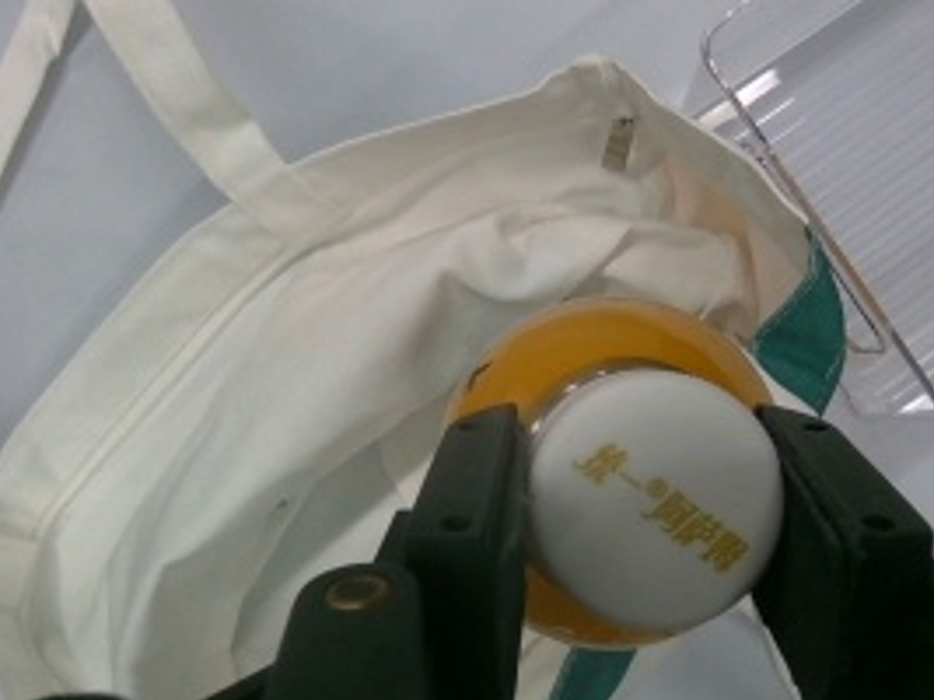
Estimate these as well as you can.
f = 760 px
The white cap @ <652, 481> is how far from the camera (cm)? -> 9
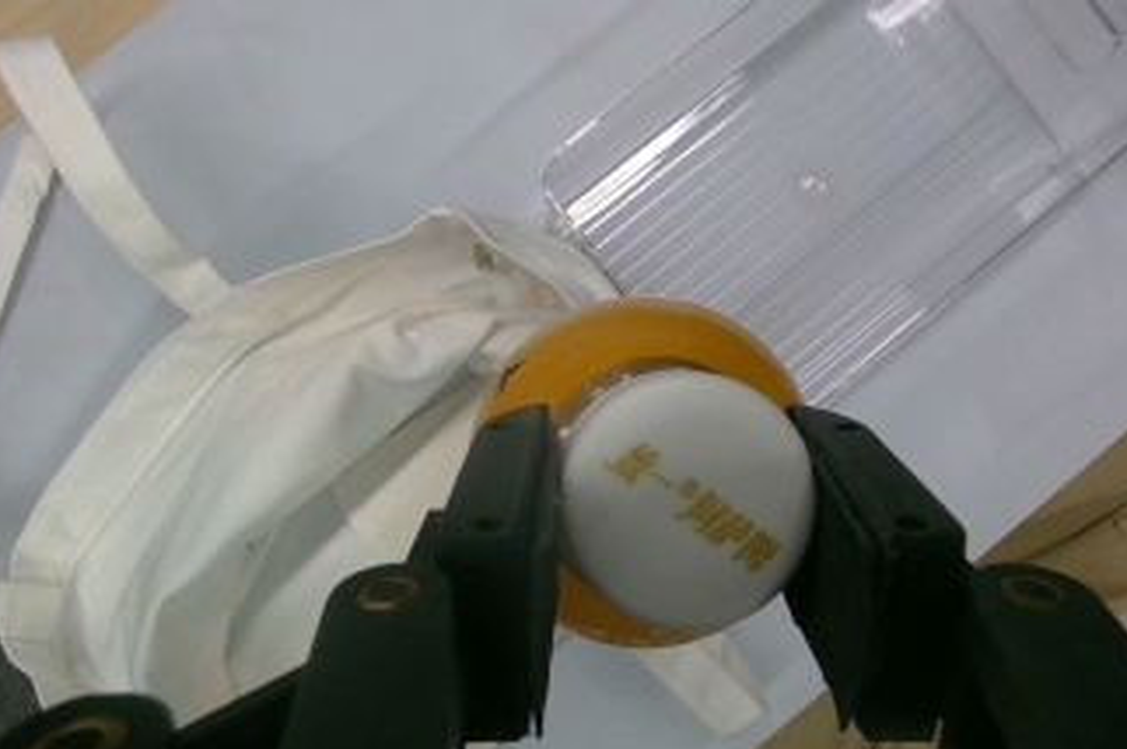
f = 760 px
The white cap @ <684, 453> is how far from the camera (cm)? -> 9
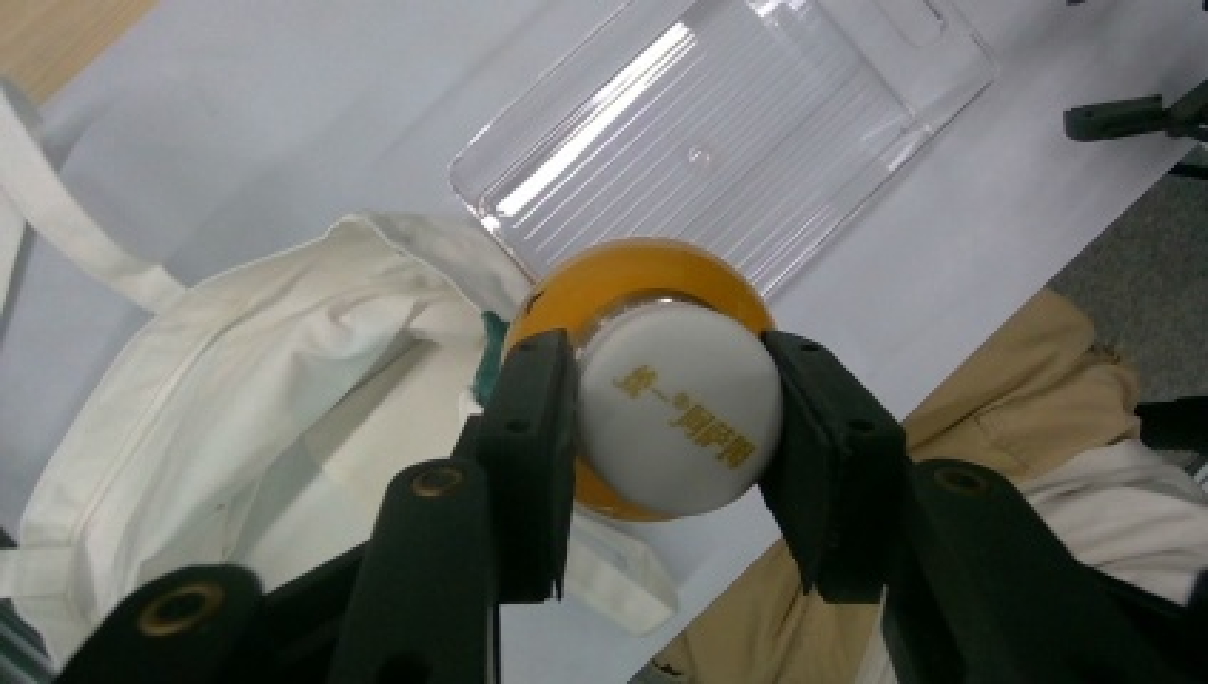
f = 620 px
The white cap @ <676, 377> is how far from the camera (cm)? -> 9
